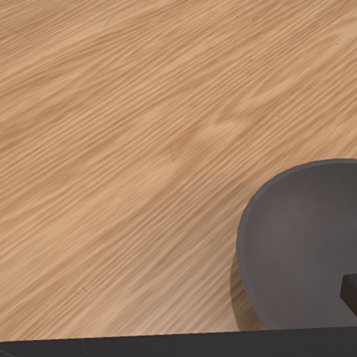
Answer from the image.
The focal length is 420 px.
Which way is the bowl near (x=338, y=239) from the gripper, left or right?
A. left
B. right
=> B. right
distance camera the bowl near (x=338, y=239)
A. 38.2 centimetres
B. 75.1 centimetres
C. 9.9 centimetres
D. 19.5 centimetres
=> D. 19.5 centimetres
